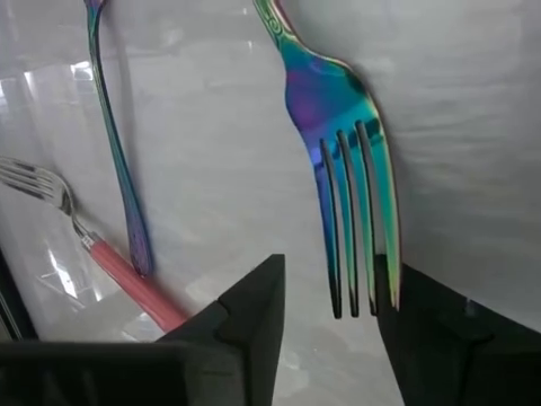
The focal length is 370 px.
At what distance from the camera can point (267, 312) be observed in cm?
7.3

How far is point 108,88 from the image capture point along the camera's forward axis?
0.546 feet

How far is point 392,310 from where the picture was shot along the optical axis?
0.286ft

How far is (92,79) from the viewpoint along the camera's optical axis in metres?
0.172

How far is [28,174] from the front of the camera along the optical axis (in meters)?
0.263

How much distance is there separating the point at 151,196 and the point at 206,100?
0.216ft

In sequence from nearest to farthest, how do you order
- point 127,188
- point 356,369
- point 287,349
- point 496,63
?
point 496,63 < point 356,369 < point 287,349 < point 127,188

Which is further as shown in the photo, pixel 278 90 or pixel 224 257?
pixel 224 257

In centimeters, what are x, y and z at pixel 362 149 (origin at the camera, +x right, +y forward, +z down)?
(2.3, 9.0, -1.3)

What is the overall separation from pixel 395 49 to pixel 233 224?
87mm

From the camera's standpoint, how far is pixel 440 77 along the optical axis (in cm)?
8.1

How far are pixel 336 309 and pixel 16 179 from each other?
0.910 feet

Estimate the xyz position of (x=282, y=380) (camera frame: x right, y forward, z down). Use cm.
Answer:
(0.5, 16.0, 7.9)

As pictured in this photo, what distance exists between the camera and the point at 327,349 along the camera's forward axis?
13.5 cm

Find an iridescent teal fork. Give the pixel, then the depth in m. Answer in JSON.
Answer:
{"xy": [324, 112], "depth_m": 0.092}

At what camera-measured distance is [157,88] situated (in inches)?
5.73

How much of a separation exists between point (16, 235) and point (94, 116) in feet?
0.723

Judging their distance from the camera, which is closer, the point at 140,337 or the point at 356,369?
the point at 356,369
